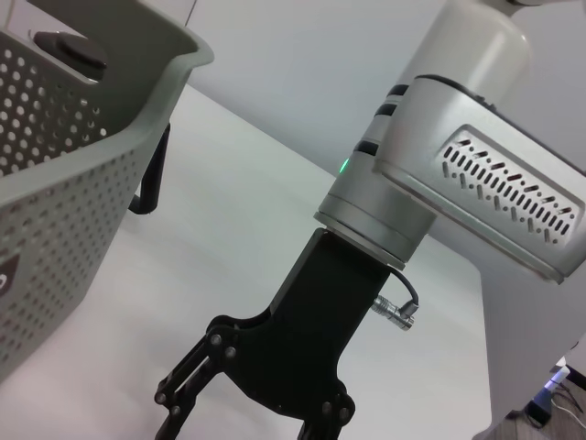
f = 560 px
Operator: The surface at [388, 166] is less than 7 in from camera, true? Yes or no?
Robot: no
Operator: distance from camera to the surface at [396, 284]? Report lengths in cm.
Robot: 65.2
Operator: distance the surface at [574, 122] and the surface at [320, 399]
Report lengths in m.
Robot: 0.676
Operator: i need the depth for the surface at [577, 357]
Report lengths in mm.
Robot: 2473
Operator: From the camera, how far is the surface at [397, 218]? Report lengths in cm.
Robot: 26.5
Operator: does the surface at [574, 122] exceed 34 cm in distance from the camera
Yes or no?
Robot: yes
